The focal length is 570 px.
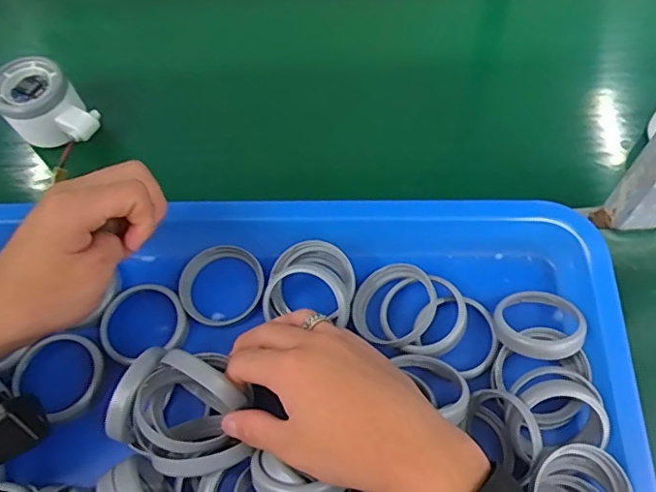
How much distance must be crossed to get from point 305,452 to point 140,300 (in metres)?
0.190

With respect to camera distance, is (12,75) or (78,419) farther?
(12,75)

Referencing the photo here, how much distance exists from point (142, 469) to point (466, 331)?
0.731 ft

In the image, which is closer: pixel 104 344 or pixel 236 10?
pixel 104 344

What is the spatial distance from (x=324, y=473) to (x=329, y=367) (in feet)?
0.164

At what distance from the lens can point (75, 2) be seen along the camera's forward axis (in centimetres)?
74.0

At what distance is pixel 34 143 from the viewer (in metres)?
0.497

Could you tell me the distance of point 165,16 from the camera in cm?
81.5

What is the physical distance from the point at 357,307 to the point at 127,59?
2.218ft

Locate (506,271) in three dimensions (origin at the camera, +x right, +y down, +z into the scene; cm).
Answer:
(13.3, 1.9, 41.6)

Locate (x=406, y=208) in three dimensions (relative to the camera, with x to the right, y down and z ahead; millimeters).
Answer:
(56, -26, 400)

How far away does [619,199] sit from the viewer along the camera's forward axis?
16.10 inches

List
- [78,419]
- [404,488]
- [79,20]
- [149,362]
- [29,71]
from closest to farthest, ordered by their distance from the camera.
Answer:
[404,488]
[149,362]
[78,419]
[29,71]
[79,20]

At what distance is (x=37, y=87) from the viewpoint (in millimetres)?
474

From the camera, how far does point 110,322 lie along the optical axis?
41.0 cm

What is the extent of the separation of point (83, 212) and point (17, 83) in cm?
23.9

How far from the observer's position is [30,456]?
0.370 meters

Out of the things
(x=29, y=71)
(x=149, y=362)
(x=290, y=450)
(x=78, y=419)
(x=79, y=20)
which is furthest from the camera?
(x=79, y=20)

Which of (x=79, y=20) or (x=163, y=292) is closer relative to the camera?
(x=163, y=292)

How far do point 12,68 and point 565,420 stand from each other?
0.492 m

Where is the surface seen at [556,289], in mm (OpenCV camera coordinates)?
(165, 31, 400)

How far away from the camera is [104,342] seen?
0.407 meters

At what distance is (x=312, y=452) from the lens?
27.5 centimetres
